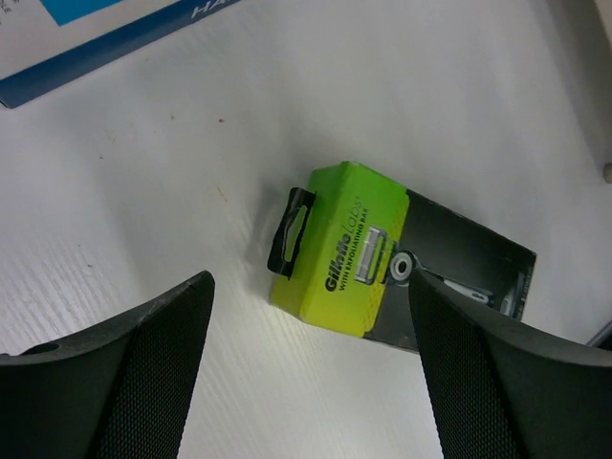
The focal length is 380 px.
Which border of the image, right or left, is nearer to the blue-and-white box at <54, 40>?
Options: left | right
left
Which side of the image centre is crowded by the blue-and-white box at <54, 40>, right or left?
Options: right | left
left
